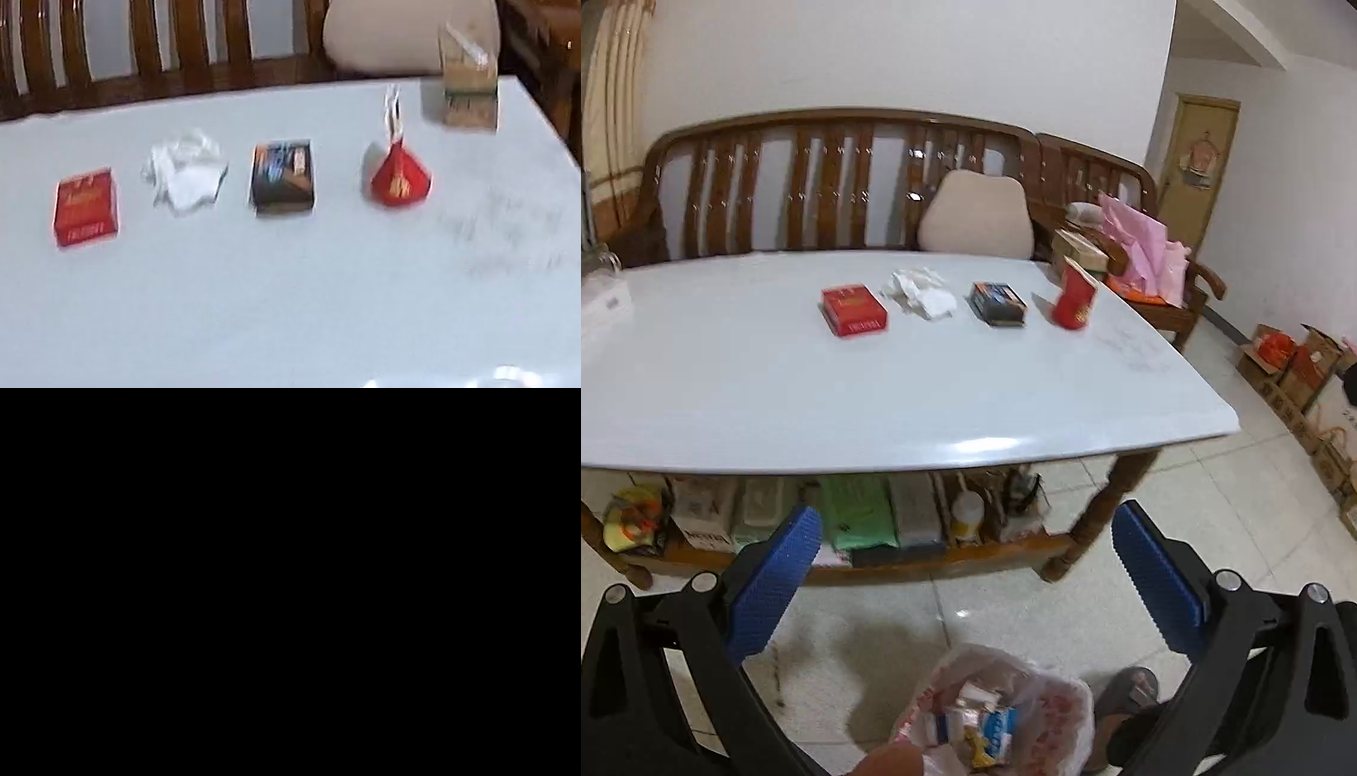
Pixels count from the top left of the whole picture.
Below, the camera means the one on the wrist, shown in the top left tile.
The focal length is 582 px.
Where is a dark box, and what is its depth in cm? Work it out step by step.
Pixel: (284, 178)
Edges: (251, 180), (312, 176)
Span in the image = sqrt((312 - 251)^2 + (180 - 176)^2) = 61 px
Physical span ≈ 5.3 cm
Distance = focal length * physical span / span in the image = 582 * 5.3 / 61 = 50.6 cm
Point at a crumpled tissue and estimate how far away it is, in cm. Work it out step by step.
Pixel: (185, 173)
Edges: (151, 187), (224, 160)
Span in the image = sqrt((224 - 151)^2 + (187 - 160)^2) = 78 px
Physical span ≈ 7.2 cm
Distance = focal length * physical span / span in the image = 582 * 7.2 / 78 = 53.7 cm
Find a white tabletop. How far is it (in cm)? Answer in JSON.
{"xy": [226, 315], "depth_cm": 40.0}
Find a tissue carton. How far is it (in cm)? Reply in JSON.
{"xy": [467, 88], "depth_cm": 54.3}
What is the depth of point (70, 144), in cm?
65.0
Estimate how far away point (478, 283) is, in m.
0.401
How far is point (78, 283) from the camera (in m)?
0.440
